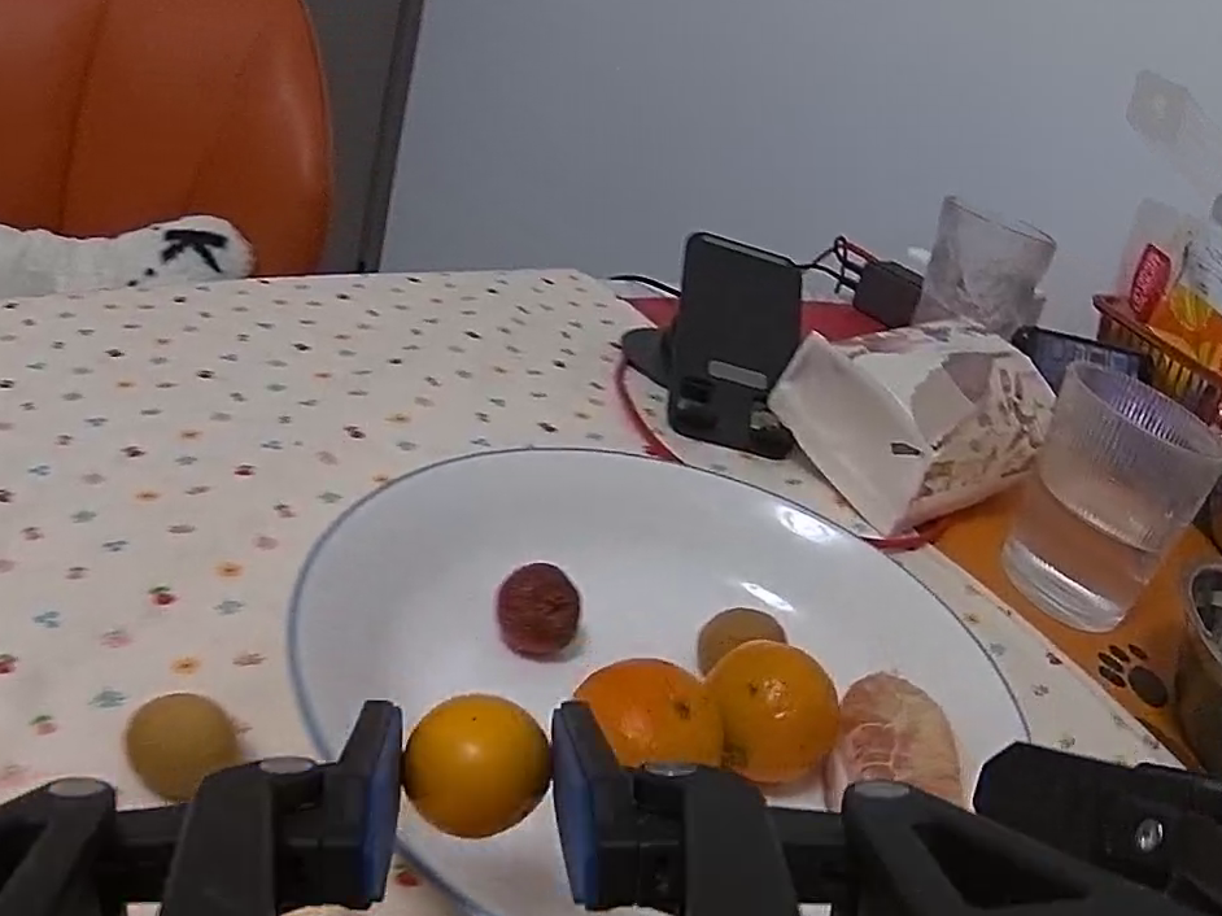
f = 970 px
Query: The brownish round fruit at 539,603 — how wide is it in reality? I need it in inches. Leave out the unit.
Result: 1.0
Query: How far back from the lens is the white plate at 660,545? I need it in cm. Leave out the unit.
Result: 31.9
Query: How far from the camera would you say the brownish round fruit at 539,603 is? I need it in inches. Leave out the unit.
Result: 10.8
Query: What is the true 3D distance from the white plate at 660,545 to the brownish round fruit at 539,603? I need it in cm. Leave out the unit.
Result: 6.4
